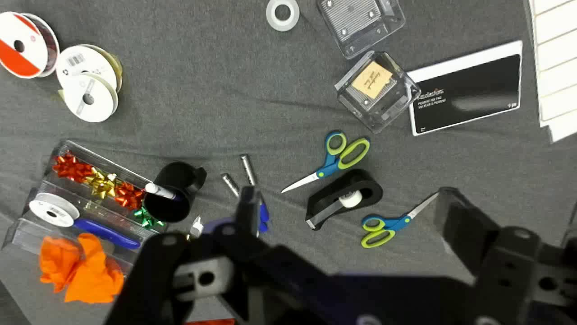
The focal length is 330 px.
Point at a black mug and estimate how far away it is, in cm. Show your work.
Pixel: (169, 205)
Edges: (159, 220), (187, 164)
Apparent size = sqrt((187 - 159)^2 + (220 - 164)^2) = 63 px
True size: about 11.8 cm
Distance = focal length * true size / apparent size = 330 * 11.8 / 63 = 61.8 cm
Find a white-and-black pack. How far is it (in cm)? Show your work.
Pixel: (469, 87)
Edges: (410, 103), (521, 73)
Apparent size = sqrt((521 - 410)^2 + (103 - 73)^2) = 115 px
True size: about 20.2 cm
Distance = focal length * true size / apparent size = 330 * 20.2 / 115 = 58.0 cm
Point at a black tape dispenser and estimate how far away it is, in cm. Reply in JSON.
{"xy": [345, 198], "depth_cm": 65.8}
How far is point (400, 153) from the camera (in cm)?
67.5
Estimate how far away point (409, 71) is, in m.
0.59
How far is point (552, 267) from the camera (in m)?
0.11
